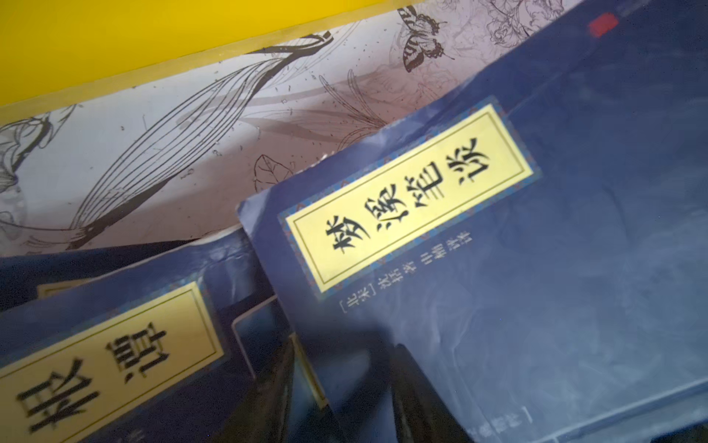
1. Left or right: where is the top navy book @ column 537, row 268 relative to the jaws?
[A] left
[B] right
B
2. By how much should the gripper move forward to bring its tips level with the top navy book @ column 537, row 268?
1.3 centimeters.
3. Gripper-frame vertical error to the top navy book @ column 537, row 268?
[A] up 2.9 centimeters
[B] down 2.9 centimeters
A
